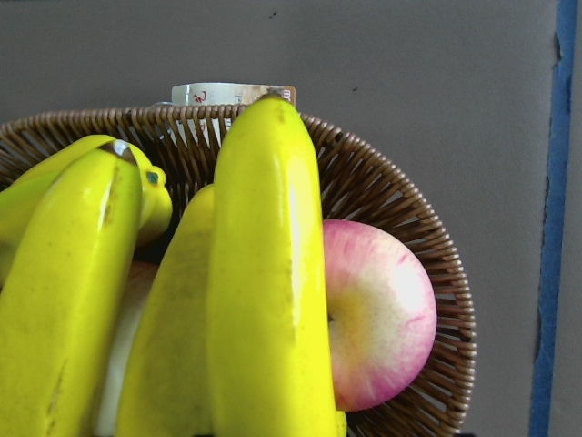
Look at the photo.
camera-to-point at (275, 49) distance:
0.245 m
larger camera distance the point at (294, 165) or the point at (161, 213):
The point at (161, 213)
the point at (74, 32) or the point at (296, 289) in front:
The point at (296, 289)
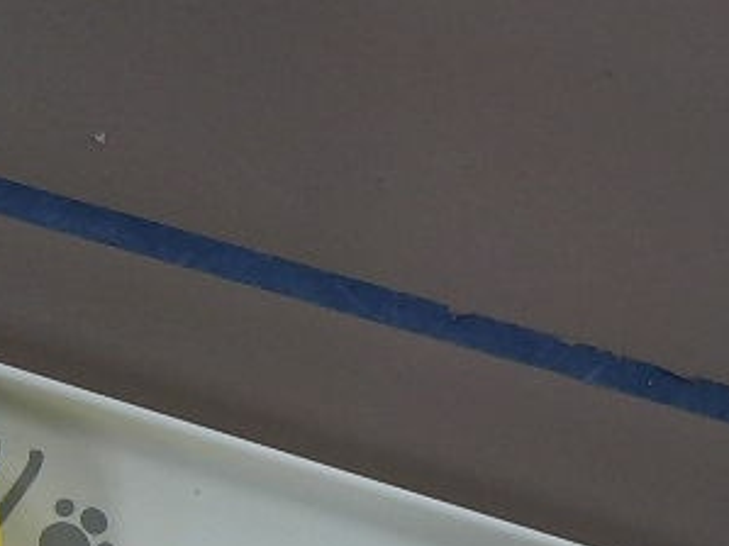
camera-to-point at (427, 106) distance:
0.323 m
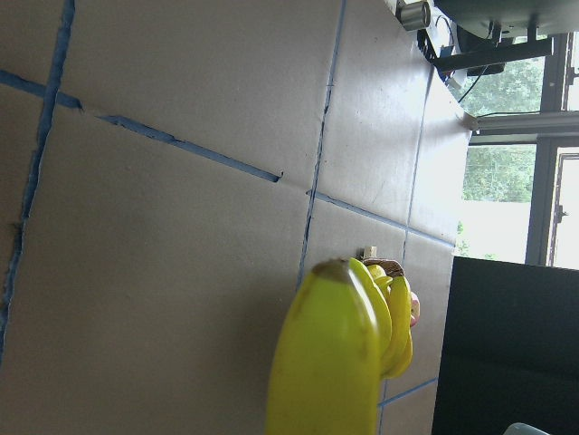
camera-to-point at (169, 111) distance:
0.436 m
